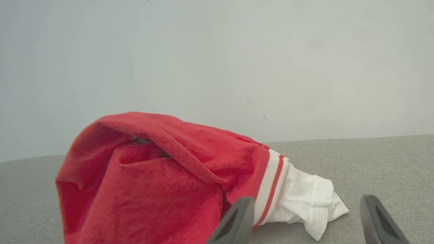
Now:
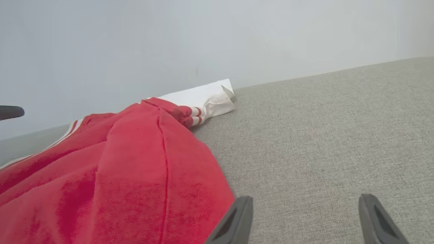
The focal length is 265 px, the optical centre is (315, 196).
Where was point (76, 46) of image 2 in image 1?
[171, 86]
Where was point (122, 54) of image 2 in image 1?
[207, 97]
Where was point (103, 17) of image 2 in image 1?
[199, 66]
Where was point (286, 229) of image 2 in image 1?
out of view
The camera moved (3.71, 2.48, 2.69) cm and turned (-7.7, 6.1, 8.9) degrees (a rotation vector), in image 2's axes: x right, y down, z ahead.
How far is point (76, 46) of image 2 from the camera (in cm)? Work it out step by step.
Same point in image 1: (171, 86)
Lens distortion: too large to triangulate
Estimated depth ≈ 48.2 cm
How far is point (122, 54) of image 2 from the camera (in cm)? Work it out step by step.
Same point in image 1: (207, 97)
Lens distortion: too large to triangulate
Estimated depth ≈ 50.4 cm
